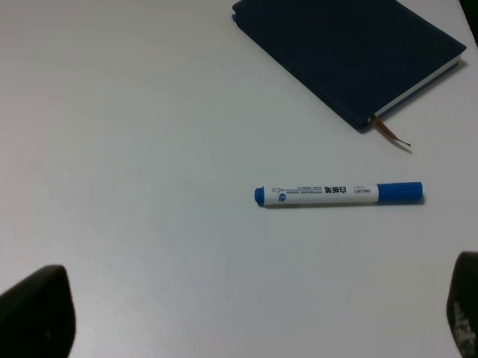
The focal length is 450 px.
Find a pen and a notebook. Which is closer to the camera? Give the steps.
Pen: at (397, 192), depth: about 38.6 cm
Notebook: at (364, 55), depth: about 47.1 cm
Depths: 38.6 < 47.1
Closer: pen
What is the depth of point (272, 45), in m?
0.49
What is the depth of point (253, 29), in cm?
50.2
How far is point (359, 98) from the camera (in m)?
0.44
